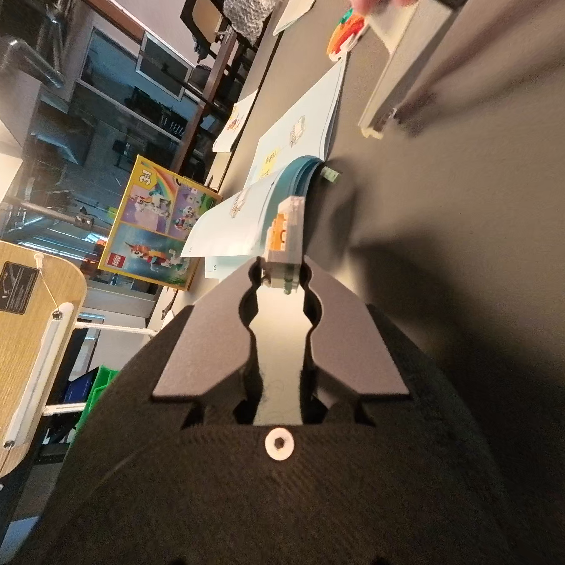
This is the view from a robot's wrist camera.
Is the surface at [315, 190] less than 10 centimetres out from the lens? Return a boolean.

False

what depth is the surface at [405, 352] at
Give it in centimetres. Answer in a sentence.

Seen from the camera, the surface at [405, 352] lies at a depth of 7.6 centimetres.

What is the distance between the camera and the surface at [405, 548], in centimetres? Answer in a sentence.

In camera coordinates, the surface at [405, 548] has a depth of 3.8 centimetres.

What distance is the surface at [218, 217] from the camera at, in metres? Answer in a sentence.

Looking through the camera, the surface at [218, 217] is about 0.253 metres away.

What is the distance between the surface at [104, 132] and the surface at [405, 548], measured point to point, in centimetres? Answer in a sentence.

Measured point to point, the surface at [104, 132] and the surface at [405, 548] are 674.0 centimetres apart.

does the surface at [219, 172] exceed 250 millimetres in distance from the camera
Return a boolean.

True

